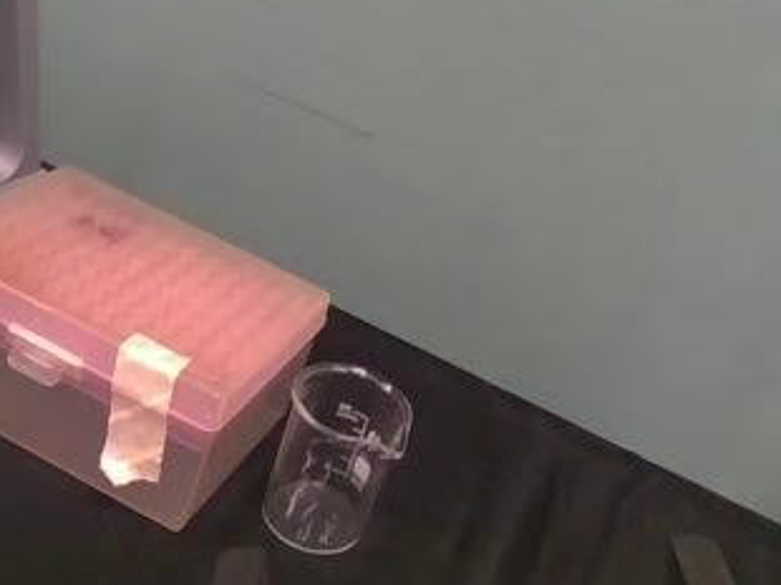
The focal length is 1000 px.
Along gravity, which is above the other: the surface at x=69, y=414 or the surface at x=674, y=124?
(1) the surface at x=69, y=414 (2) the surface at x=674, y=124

2

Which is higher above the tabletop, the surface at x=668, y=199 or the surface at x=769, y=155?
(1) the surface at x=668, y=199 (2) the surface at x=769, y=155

2

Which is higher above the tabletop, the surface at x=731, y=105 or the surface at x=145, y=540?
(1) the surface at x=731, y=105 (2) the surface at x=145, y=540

1

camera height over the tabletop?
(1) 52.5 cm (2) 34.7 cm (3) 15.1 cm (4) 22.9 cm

4

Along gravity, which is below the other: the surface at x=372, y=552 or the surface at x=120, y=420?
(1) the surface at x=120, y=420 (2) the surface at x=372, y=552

2

